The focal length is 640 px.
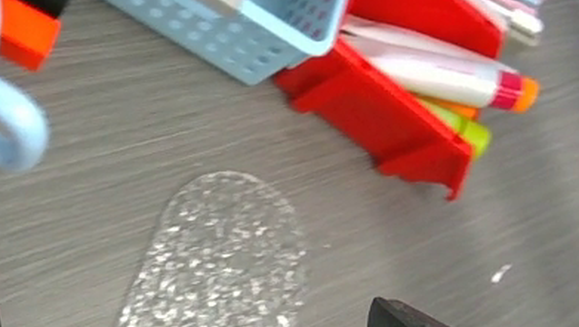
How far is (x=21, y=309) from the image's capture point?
0.339 metres

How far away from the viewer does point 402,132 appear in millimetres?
482

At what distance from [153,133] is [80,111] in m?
0.050

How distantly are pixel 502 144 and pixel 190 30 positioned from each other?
338 millimetres

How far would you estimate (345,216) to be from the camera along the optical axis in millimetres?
497

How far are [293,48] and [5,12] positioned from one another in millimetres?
172

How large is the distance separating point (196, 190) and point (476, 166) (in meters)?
0.285

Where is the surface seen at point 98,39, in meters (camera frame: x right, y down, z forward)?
(-0.126, -0.082, 0.416)

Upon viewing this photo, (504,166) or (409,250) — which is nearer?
(409,250)

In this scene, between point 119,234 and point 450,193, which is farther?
point 450,193

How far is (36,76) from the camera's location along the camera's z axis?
383 millimetres

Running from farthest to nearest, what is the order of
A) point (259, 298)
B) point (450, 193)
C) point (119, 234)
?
point (450, 193)
point (259, 298)
point (119, 234)

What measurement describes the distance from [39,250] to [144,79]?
138 millimetres

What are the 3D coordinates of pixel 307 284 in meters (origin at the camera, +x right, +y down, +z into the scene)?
(0.011, 0.087, 0.459)

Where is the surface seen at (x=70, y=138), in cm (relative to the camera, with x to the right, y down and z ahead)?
(-13.6, -1.6, 38.5)

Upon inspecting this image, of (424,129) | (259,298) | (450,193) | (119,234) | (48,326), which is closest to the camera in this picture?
(48,326)

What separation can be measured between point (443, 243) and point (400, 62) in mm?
161

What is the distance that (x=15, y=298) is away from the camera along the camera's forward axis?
1.111ft

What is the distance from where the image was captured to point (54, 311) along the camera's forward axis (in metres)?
0.349

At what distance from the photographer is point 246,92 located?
474 mm

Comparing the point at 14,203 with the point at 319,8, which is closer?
the point at 14,203

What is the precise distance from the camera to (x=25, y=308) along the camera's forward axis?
0.340 m

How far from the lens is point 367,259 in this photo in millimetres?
498
